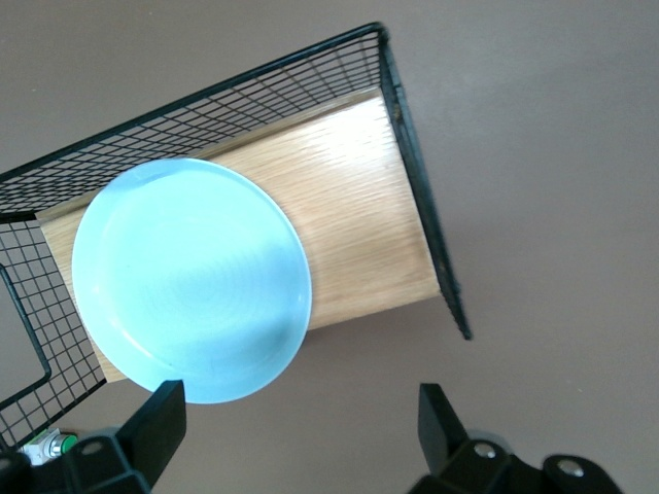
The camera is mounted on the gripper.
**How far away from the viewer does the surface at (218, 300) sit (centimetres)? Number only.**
30.8

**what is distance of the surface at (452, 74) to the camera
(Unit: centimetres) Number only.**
40.3

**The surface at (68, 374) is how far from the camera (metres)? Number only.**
0.537

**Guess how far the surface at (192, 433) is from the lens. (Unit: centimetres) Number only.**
52.4

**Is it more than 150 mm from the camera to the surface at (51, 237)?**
yes

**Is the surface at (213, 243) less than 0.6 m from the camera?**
yes

